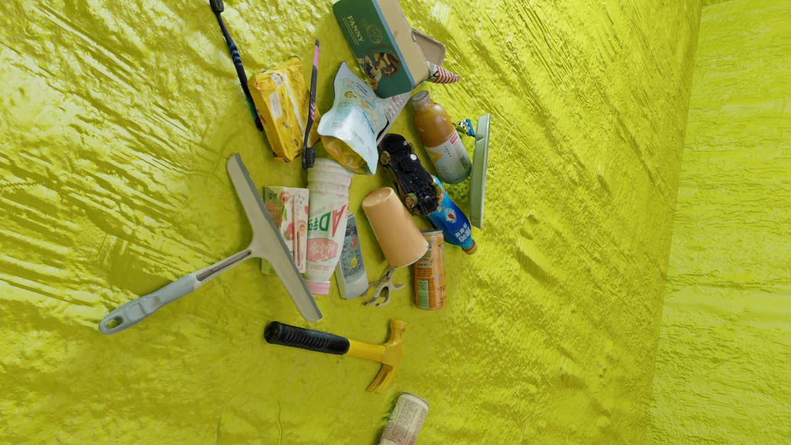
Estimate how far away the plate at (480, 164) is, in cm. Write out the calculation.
Opposite edges: (483, 115), (475, 226)
Actual span ≈ 22.2 cm
Apparent span = sqrt((483 - 475)^2 + (226 - 115)^2) = 111 px
Focal length ≈ 570 px
Depth = focal length * actual span / apparent span = 570 * 22.2 / 111 = 114.0 cm
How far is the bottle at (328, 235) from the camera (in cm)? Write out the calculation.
Opposite edges: (329, 159), (324, 295)
Actual span ≈ 20.0 cm
Apparent span = sqrt((329 - 324)^2 + (295 - 159)^2) = 136 px
Depth = focal length * actual span / apparent span = 570 * 20.0 / 136 = 83.8 cm
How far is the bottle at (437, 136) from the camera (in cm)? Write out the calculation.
Opposite edges: (417, 93), (461, 182)
Actual span ≈ 18.6 cm
Apparent span = sqrt((461 - 417)^2 + (182 - 93)^2) = 99 px
Depth = focal length * actual span / apparent span = 570 * 18.6 / 99 = 107.1 cm
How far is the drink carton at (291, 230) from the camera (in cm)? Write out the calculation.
Opposite edges: (275, 185), (272, 274)
Actual span ≈ 12.4 cm
Apparent span = sqrt((275 - 272)^2 + (274 - 185)^2) = 89 px
Depth = focal length * actual span / apparent span = 570 * 12.4 / 89 = 79.4 cm
